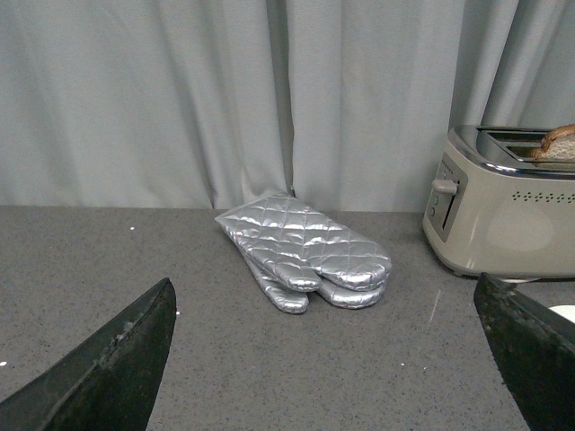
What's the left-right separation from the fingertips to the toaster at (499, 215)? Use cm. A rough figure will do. 26 right
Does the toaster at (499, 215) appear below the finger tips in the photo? no
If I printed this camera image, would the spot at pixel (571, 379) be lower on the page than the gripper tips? yes
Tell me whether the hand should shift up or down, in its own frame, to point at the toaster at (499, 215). down
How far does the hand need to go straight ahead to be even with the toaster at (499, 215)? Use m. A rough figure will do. 0.32
